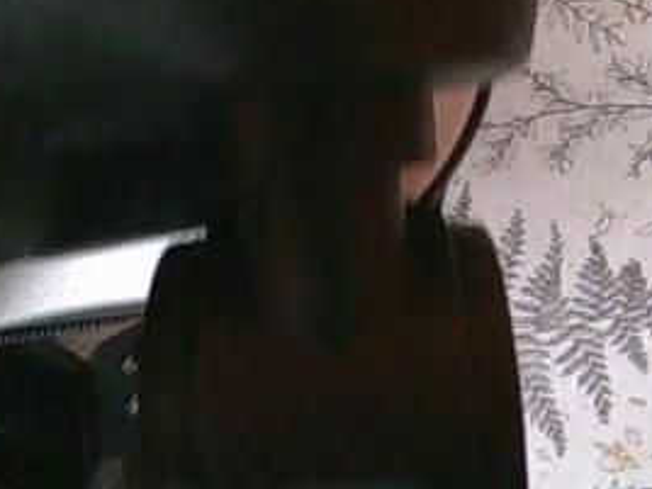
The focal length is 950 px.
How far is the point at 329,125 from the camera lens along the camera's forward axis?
0.093m

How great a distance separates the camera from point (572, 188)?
12.15 inches

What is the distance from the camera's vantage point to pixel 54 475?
194mm

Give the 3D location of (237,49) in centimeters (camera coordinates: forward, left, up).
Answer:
(8.7, 0.8, 1.8)

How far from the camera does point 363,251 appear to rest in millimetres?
98

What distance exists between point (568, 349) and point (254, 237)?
0.235m

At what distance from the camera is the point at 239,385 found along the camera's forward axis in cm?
10.0

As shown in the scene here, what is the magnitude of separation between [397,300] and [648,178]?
0.229 meters

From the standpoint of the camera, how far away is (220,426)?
0.100 m

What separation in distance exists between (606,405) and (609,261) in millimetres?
47

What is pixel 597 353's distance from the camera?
31.6 cm

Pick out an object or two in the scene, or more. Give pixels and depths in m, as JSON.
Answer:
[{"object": "twin wheel", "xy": [458, 439], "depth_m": 0.100}]

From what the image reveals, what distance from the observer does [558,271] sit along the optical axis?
1.025 ft

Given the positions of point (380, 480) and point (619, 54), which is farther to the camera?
point (619, 54)

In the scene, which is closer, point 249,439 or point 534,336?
point 249,439

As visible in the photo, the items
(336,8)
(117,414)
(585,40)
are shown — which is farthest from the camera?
(585,40)

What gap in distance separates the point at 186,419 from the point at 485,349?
0.033 m

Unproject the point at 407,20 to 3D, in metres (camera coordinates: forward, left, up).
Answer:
(0.089, -0.007, 0.021)
